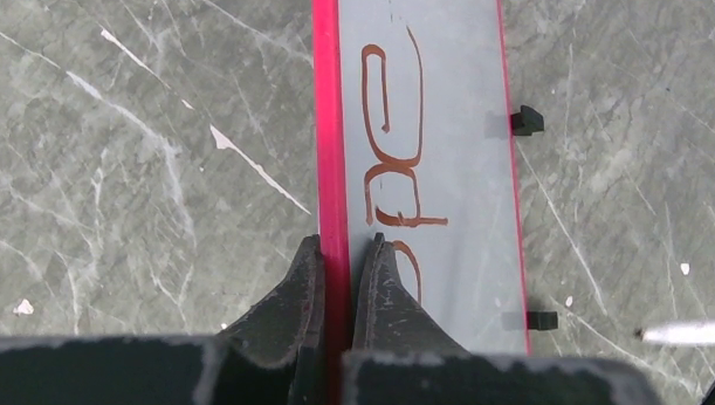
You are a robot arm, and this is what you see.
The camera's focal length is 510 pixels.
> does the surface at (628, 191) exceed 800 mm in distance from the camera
no
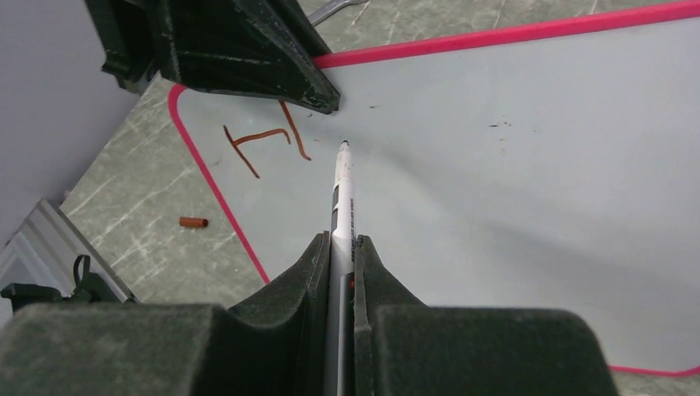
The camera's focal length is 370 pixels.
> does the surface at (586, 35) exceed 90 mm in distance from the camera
yes
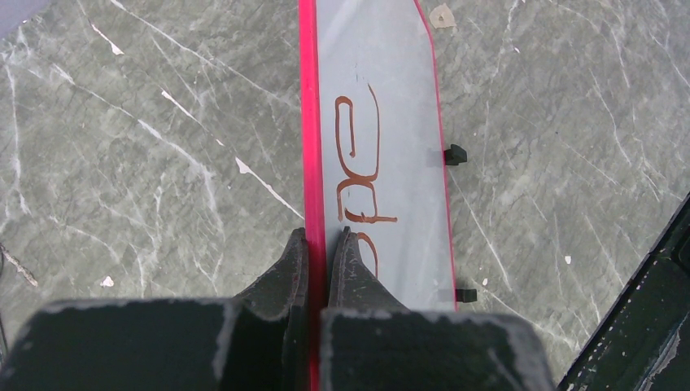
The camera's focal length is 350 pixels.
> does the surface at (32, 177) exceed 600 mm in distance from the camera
no
